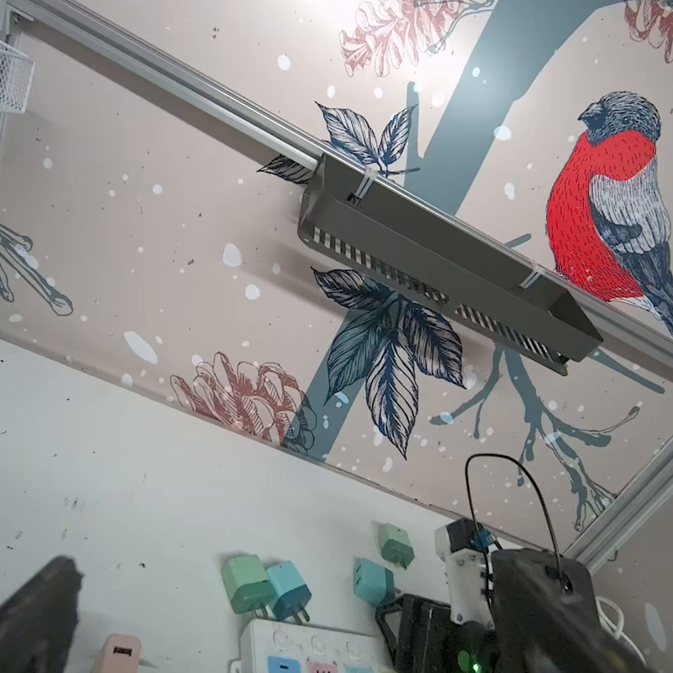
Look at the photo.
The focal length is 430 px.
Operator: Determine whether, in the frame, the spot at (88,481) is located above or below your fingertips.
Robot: The spot at (88,481) appears above the fingertips in the frame.
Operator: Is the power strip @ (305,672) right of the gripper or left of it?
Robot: Right, I think.
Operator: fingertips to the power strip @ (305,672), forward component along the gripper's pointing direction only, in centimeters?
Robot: 16.2 centimeters ahead.
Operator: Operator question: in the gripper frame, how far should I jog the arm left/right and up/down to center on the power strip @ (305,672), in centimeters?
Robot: It's 2.4 centimeters to the right and 35.7 centimeters down.
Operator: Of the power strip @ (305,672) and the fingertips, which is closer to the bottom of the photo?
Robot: The power strip @ (305,672) is nearer the bottom of the photo than the fingertips.
